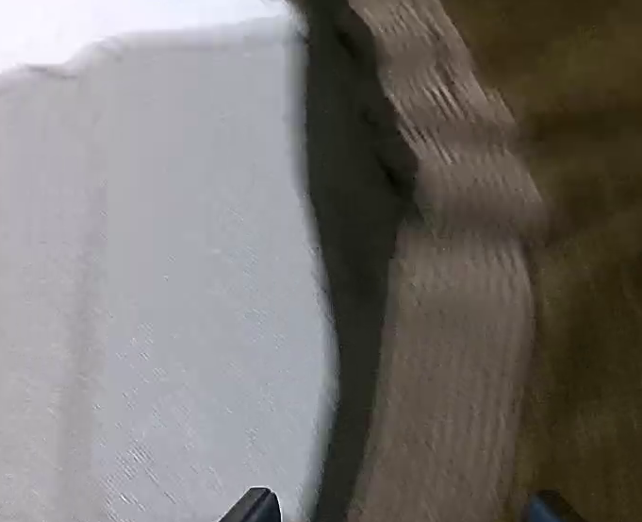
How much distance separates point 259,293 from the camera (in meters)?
0.233

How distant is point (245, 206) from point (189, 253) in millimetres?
26

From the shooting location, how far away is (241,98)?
0.281 meters

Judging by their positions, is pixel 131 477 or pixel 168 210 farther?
pixel 168 210

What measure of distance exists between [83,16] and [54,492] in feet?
0.777

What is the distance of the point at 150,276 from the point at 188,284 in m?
0.016

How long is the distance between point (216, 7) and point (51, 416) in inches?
7.81

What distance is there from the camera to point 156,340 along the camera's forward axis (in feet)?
0.756

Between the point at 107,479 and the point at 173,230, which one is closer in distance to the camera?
the point at 107,479

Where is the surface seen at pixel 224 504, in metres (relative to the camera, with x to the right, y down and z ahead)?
(-0.030, 0.071, 0.198)

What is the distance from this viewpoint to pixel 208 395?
217 millimetres

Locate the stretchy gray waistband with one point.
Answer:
[452, 364]

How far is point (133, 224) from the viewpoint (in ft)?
0.845

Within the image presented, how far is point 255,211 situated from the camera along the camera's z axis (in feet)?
0.820

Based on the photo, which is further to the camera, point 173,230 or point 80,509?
point 173,230

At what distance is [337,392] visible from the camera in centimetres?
20.8

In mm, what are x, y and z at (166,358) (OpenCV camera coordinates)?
(-51, 31, 226)

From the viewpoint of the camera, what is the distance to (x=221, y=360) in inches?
8.77
